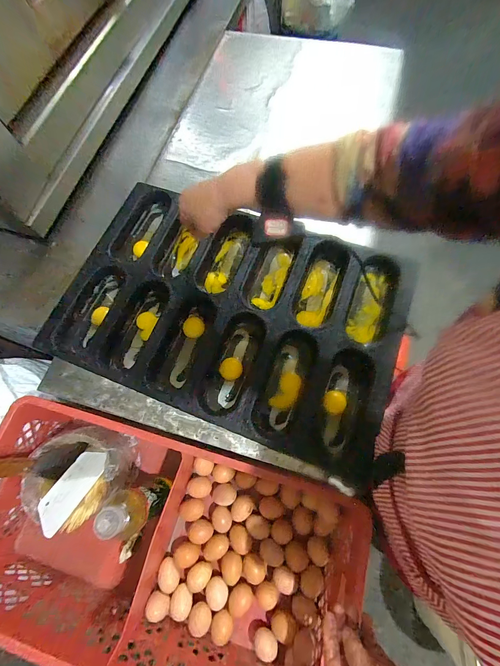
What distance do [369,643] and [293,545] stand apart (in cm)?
24.6

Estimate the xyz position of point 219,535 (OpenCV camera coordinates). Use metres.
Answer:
(-0.063, 0.409, 0.588)

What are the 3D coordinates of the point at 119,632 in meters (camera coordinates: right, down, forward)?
(-0.220, 0.503, 0.488)

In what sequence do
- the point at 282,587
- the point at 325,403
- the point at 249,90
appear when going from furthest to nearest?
the point at 249,90
the point at 282,587
the point at 325,403

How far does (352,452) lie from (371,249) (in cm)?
36.8

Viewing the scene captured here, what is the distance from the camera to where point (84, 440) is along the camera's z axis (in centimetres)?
58.6

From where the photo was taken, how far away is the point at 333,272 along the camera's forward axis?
573mm

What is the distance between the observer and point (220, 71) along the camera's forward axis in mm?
840

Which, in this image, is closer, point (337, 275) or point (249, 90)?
point (337, 275)

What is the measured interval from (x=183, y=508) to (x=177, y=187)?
711 mm

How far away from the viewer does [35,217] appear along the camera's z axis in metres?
0.63

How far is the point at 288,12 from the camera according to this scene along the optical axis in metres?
1.54

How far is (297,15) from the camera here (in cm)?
156.4

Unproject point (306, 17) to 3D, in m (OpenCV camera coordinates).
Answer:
(0.308, -1.735, 1.596)

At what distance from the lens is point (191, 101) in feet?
2.55

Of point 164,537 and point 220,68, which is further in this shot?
point 220,68

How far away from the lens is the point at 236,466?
1.608 ft

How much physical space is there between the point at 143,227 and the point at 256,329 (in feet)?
1.17

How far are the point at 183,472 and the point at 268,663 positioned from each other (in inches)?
13.88

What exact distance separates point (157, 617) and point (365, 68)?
4.816 ft

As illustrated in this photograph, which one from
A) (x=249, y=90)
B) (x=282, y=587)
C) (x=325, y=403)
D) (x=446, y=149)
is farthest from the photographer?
(x=249, y=90)

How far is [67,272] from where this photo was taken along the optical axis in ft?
2.08
